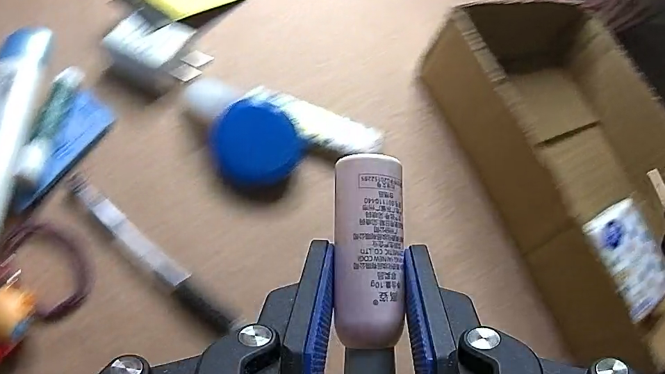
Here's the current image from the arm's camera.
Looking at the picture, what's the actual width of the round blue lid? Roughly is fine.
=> 46 mm
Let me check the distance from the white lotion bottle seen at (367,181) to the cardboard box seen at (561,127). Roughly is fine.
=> 262 mm
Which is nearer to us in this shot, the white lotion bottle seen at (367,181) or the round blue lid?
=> the white lotion bottle
